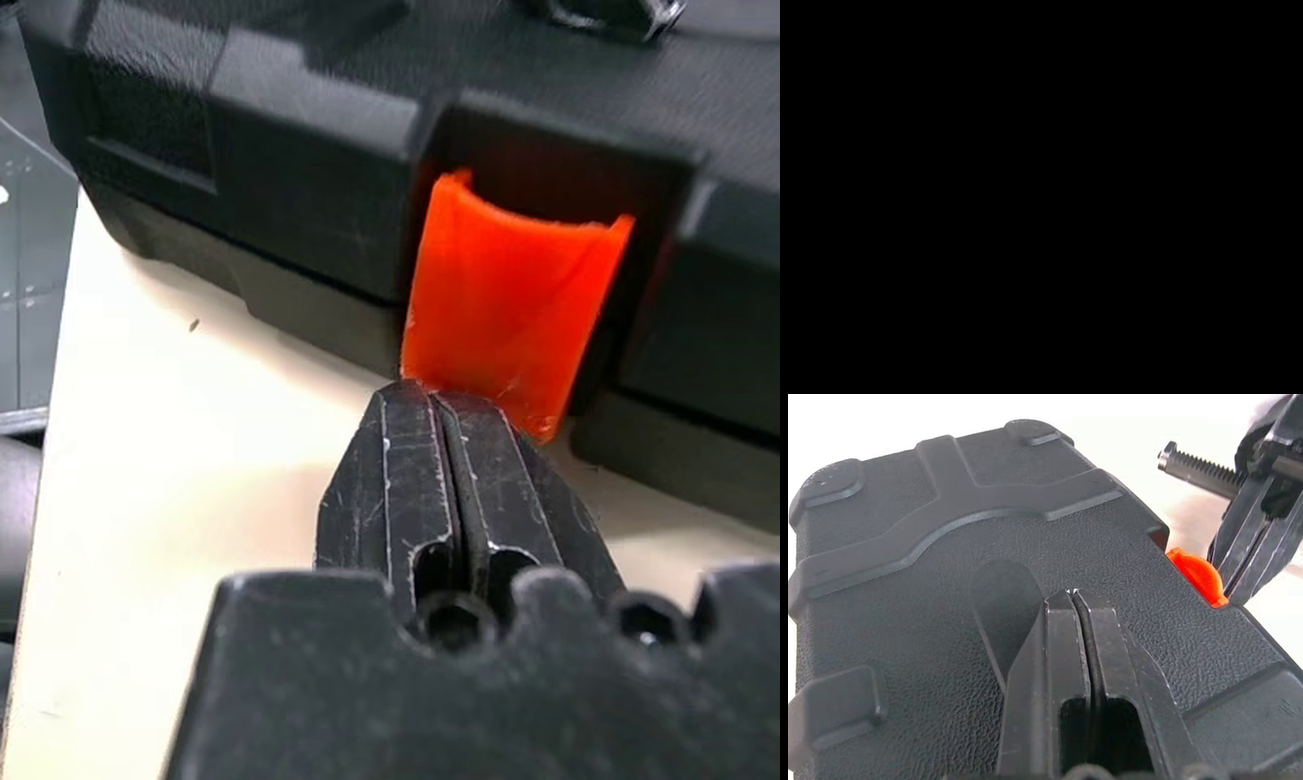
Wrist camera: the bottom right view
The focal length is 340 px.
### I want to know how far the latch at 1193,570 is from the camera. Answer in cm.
11.8 cm

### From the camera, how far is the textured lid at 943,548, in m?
0.135 m

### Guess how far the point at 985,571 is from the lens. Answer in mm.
126 mm

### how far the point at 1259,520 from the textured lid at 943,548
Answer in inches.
5.1 in

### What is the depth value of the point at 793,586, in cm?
12.6 cm

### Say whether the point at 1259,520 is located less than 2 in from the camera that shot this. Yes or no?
No

